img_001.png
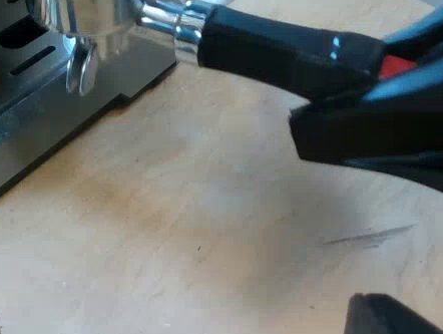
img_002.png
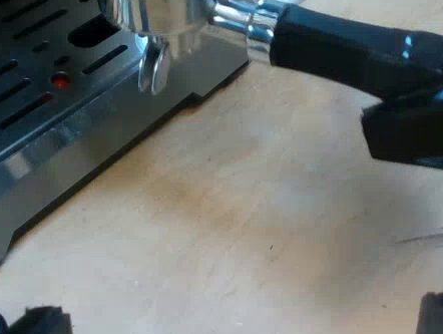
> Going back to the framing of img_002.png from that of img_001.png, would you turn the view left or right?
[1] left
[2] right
[1] left
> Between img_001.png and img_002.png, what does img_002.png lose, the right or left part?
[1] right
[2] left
[1] right
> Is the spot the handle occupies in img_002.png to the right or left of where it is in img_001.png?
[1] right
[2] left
[1] right
